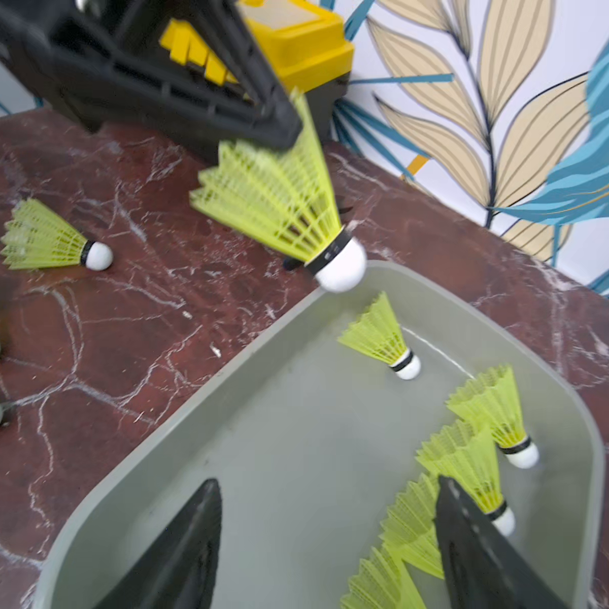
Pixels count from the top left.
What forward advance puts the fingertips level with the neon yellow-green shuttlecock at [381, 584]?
Something like 6.5 cm.
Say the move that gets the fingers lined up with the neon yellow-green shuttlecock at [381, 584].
Jog 3.6 cm to the right and 17.7 cm down.
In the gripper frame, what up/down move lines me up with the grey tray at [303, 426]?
The TCP, moving up or down in the end effector's frame to center on the grey tray at [303, 426], needs to go 13.4 cm down.
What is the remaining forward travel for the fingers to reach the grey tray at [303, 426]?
15.7 cm from the fingertips.
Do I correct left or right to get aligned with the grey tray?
I'd say left.
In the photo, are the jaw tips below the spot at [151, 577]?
No.
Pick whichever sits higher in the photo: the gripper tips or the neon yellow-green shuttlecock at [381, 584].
In the photo, the gripper tips appear higher than the neon yellow-green shuttlecock at [381, 584].
